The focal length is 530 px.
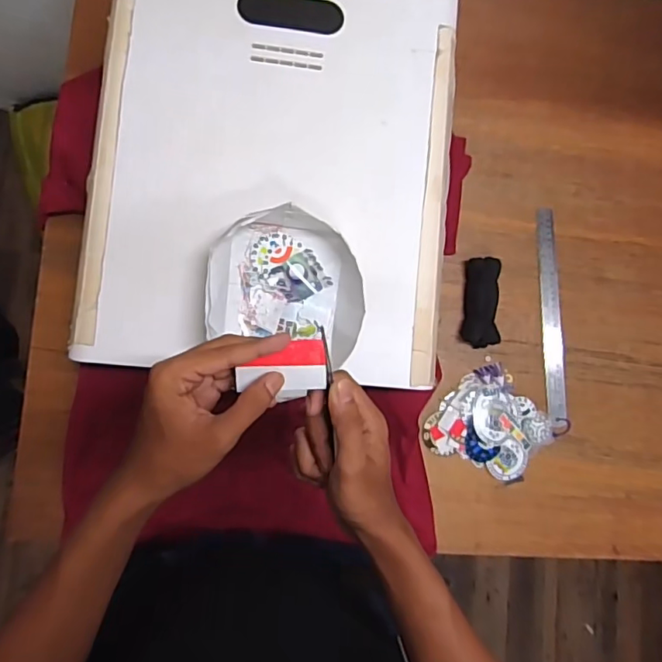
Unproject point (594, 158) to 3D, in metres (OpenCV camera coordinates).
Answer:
(0.406, -0.268, 0.833)

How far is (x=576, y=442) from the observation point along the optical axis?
0.800m

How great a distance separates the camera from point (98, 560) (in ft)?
1.203

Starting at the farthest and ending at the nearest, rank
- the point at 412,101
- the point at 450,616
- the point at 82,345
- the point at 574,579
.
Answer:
the point at 574,579
the point at 412,101
the point at 82,345
the point at 450,616

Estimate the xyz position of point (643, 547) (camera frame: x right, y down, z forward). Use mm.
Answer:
(465, 323, 825)

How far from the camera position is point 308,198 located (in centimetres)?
59.5

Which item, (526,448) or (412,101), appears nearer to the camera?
(412,101)

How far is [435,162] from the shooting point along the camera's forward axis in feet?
2.039

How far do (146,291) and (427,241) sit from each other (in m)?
0.322

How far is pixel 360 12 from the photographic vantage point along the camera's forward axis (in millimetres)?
614

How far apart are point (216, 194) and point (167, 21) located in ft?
0.681

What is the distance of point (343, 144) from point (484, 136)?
31.7 centimetres

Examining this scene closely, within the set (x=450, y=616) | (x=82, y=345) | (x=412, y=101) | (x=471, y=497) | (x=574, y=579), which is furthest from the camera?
(x=574, y=579)

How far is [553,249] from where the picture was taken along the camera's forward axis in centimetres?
81.5

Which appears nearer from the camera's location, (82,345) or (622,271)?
(82,345)

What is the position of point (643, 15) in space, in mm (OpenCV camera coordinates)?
(501, -509, 866)

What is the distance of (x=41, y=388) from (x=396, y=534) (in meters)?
0.526

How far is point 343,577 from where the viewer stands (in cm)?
55.6

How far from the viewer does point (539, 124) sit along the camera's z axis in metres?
0.834

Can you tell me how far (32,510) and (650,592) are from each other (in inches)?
69.34

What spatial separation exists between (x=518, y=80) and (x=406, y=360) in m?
0.521

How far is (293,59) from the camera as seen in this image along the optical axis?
23.69 inches

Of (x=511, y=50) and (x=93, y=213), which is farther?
(x=511, y=50)
